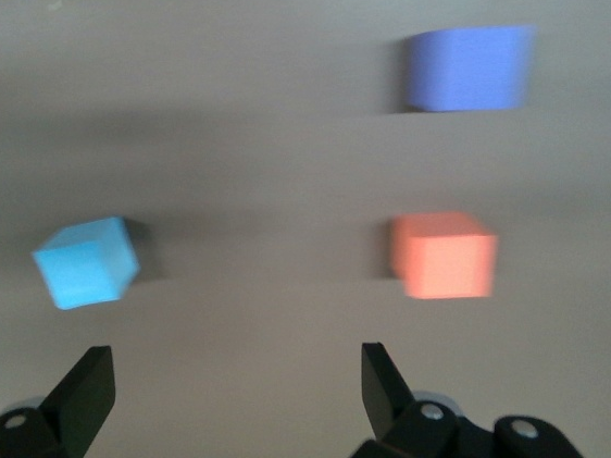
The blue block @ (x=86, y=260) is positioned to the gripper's left.
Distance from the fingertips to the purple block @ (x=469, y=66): 11 in.
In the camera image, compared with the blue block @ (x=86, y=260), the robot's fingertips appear lower.
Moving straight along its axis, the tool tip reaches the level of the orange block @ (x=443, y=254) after 8 in.
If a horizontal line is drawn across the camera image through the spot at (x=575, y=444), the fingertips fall above it.
